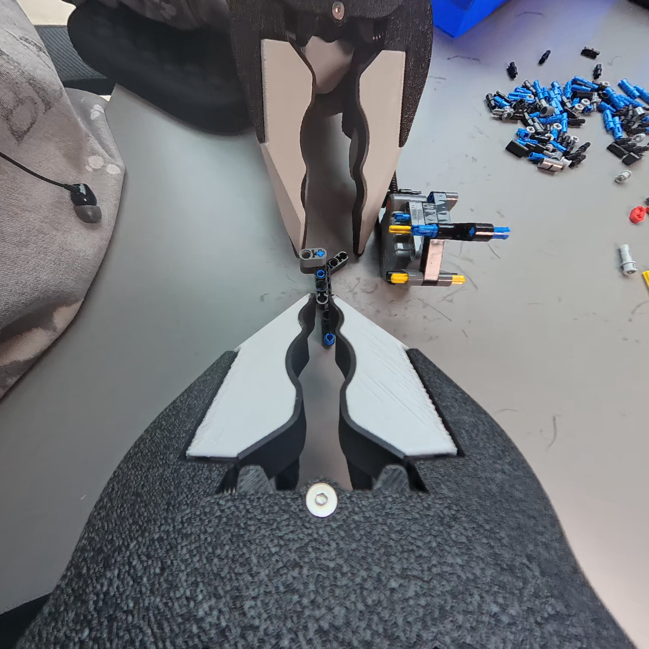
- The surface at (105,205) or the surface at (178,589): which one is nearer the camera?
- The surface at (178,589).
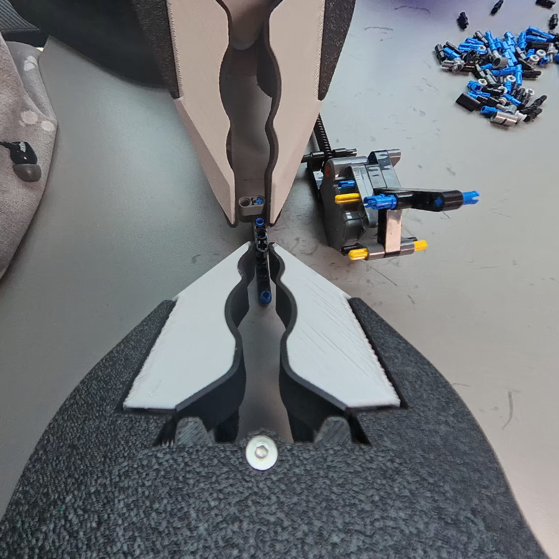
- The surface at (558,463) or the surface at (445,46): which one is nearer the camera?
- The surface at (558,463).
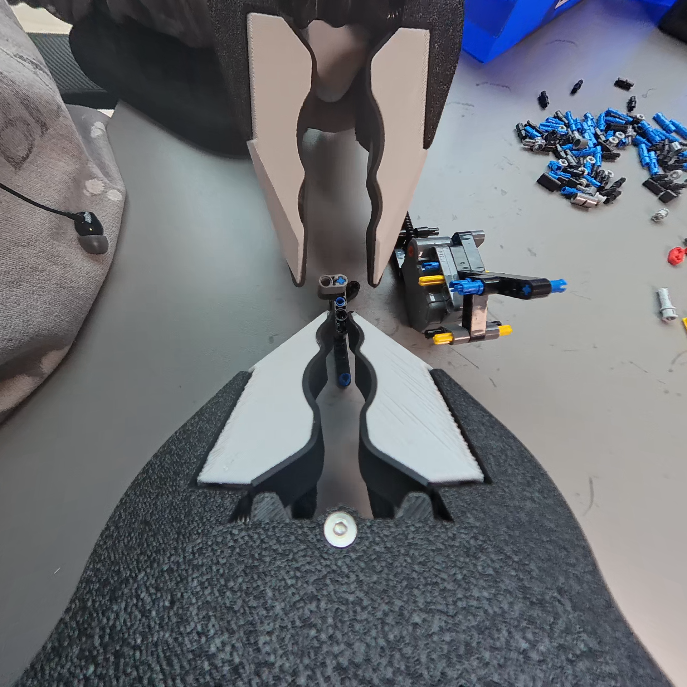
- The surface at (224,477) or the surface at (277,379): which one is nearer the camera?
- The surface at (224,477).
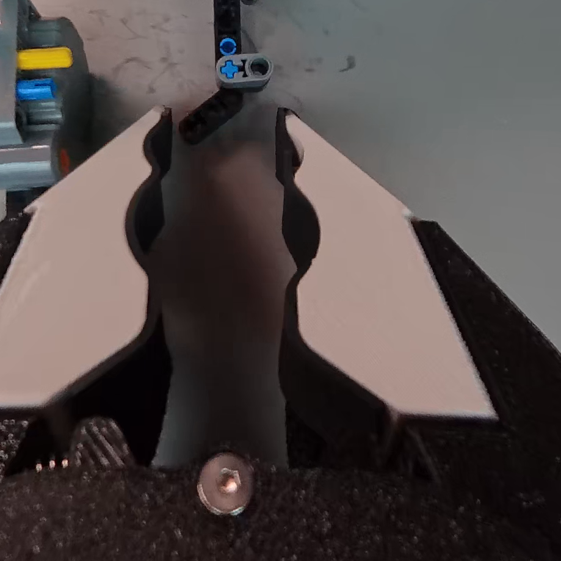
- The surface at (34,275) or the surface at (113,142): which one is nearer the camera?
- The surface at (34,275).
